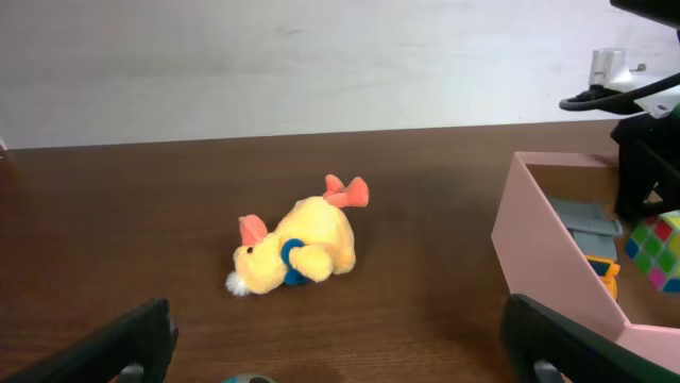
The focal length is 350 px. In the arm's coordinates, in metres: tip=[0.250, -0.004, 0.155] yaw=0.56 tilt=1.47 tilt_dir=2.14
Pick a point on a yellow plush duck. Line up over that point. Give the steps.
Yellow plush duck: at (291, 255)
Where the gripper would land: below the picture
Gap right in the picture ~ -0.046 m
Gap up in the picture ~ 0.159 m
Picture right, in the arm's axes = (cos(yaw), sin(yaw)) = (cos(0.56), sin(0.56)) = (0.847, 0.531)
Picture up, in the arm's axes = (-sin(yaw), cos(yaw)) = (-0.531, 0.847)
Move = gap right * picture right + gap up * picture up = -0.046 * (0.847, 0.531) + 0.159 * (-0.531, 0.847) = (-0.123, 0.110) m
Goal = tip + move = (0.250, -0.004) + (-0.123, 0.110) = (0.127, 0.106) m
Length of the move = sqrt((-0.123)**2 + 0.110**2) = 0.165 m
Already lined up (within 0.02 m)? 0.165 >= 0.02, so no
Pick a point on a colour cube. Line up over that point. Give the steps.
Colour cube: at (652, 248)
Where the gripper would land: below the picture
Gap right in the picture ~ 0.277 m
Gap up in the picture ~ 0.172 m
Picture right, in the arm's axes = (cos(yaw), sin(yaw)) = (cos(0.56), sin(0.56)) = (0.847, 0.531)
Picture up, in the arm's axes = (-sin(yaw), cos(yaw)) = (-0.531, 0.847)
Move = gap right * picture right + gap up * picture up = 0.277 * (0.847, 0.531) + 0.172 * (-0.531, 0.847) = (0.143, 0.293) m
Goal = tip + move = (0.250, -0.004) + (0.143, 0.293) = (0.393, 0.289) m
Length of the move = sqrt(0.143**2 + 0.293**2) = 0.326 m
Already lined up (within 0.02 m)? 0.326 >= 0.02, so no
